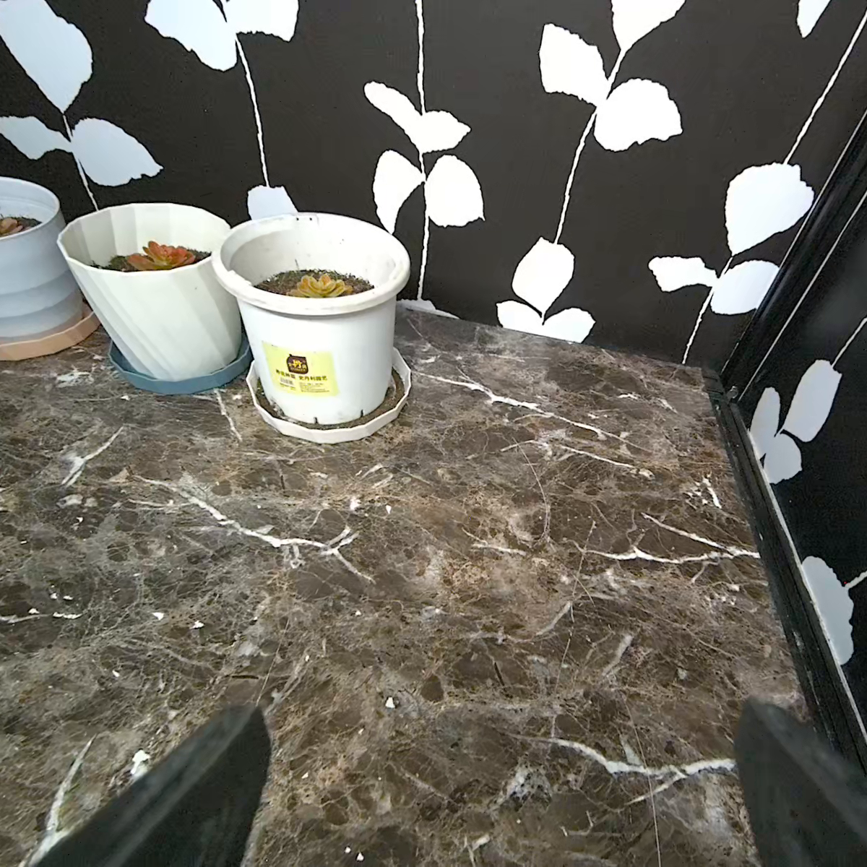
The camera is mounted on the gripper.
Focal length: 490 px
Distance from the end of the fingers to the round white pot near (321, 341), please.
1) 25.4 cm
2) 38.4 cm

2

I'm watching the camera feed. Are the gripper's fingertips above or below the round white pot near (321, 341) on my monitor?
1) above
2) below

2

